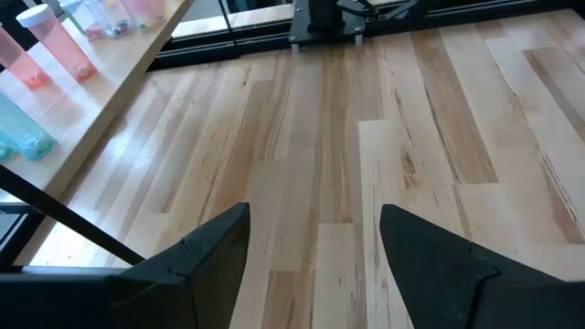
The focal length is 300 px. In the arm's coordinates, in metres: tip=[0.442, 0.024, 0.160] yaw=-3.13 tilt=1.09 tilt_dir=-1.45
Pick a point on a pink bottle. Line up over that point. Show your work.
Pink bottle: at (37, 18)
Where the gripper would land: below the picture
Error right in the picture: about -0.227 m
Error up in the picture: about 0.205 m
Picture right, in the arm's axes = (cos(yaw), sin(yaw)) = (cos(-3.13), sin(-3.13)) = (-1.000, -0.012)
Picture up, in the arm's axes = (-sin(yaw), cos(yaw)) = (0.012, -1.000)
Move = error right * picture right + error up * picture up = -0.227 * (-1.000, -0.012) + 0.205 * (0.012, -1.000) = (0.229, -0.202) m
New position = tip + move = (0.442, 0.024) + (0.229, -0.202) = (0.671, -0.178) m
Distance to move = sqrt(0.229^2 + (-0.202)^2) = 0.305 m
Already lined up (within 0.02 m)? 0.305 >= 0.02, so no
